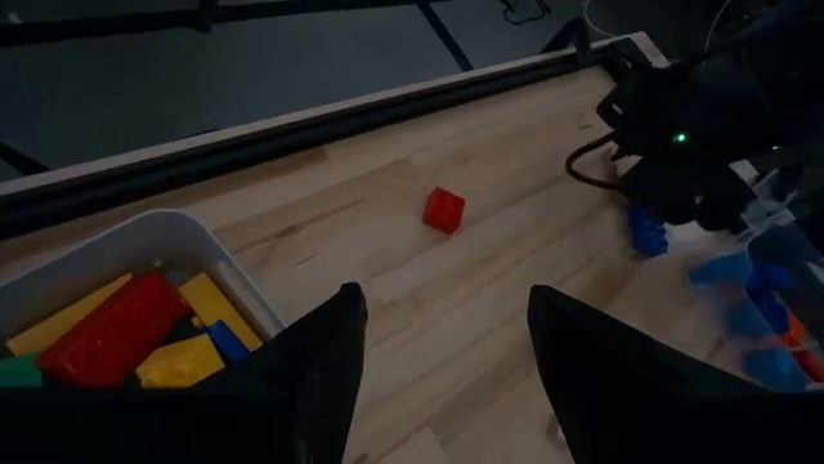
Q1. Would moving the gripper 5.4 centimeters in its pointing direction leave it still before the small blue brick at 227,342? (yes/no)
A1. yes

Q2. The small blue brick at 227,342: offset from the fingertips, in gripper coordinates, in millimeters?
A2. 117 millimeters to the left, 82 millimeters down, 104 millimeters forward

